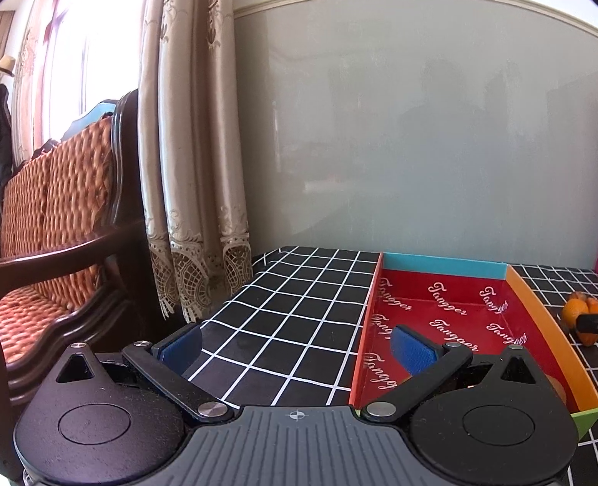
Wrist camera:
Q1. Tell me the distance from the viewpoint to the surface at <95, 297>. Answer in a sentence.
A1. The surface at <95, 297> is at a depth of 0.513m.

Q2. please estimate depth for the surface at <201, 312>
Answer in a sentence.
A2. Along the camera's viewing axis, the surface at <201, 312> is 0.533m out.

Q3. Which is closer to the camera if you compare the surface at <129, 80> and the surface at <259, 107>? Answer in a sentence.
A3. Of the surface at <129, 80> and the surface at <259, 107>, the one in front from the camera's view is the surface at <259, 107>.

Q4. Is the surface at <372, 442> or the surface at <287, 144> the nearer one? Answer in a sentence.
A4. The nearer to the camera, of the surface at <372, 442> and the surface at <287, 144>, is the surface at <372, 442>.

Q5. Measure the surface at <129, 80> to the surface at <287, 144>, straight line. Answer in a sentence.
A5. The straight-line distance between the surface at <129, 80> and the surface at <287, 144> is 0.698m.

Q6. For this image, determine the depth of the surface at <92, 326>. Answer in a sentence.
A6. The distance between the camera and the surface at <92, 326> comes out to 0.475m.

